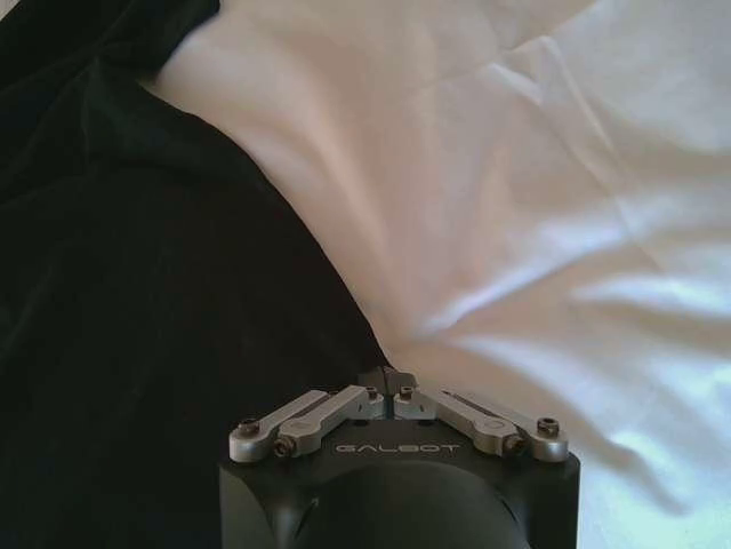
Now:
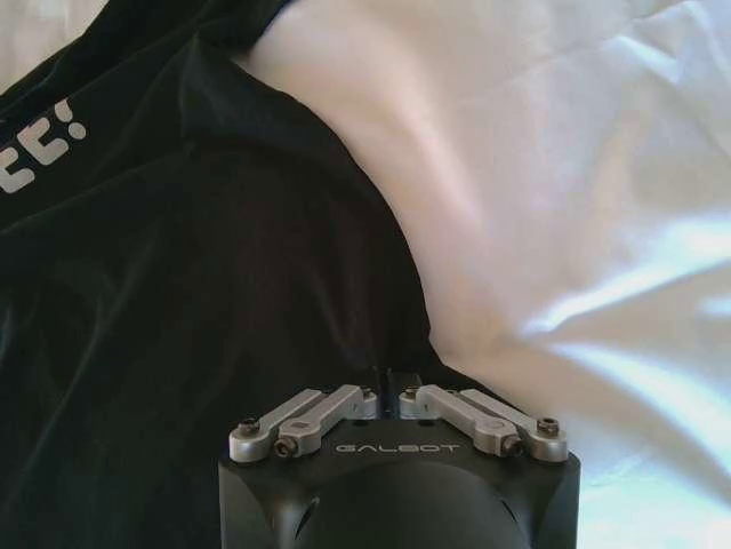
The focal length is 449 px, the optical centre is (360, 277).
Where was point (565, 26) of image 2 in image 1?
[447, 54]
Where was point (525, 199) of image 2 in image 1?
[421, 208]
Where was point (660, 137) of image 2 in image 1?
[530, 150]
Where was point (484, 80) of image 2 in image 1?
[379, 101]
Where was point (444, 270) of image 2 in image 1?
[352, 277]
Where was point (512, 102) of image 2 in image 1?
[404, 121]
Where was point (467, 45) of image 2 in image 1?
[363, 69]
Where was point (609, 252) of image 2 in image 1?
[495, 252]
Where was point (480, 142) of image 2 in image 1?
[378, 157]
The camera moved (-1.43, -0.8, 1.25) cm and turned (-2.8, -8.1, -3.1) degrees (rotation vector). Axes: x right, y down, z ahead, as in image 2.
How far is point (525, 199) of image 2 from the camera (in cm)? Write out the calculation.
In image 1: (421, 208)
Lens distortion: small
Without the rotation = (421, 208) rotated by (2.8, 8.1, 3.1) degrees = (493, 188)
Parallax in x = 493 - 525 = -32 px
Pixels from centre = 493 - 360 = 133 px
Depth = (focal length · move right - pixels from centre · move ahead) / parallax = (449 · (-1.43) - 133 · 1.25) / (-32) = (-642.07 - 166.25) / (-32) = -808.32 / (-32) = 25.3 cm
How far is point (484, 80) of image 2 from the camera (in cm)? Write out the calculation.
In image 1: (379, 101)
Lens distortion: small
Without the rotation = (379, 101) rotated by (2.8, 8.1, 3.1) degrees = (455, 75)
Parallax in x = 455 - 484 = -29 px
Pixels from centre = 455 - 360 = 95 px
Depth = (focal length · move right - pixels from centre · move ahead) / parallax = (449 · (-1.43) - 95 · 1.25) / (-29) = (-642.07 - 118.75) / (-29) = -760.82 / (-29) = 26.2 cm
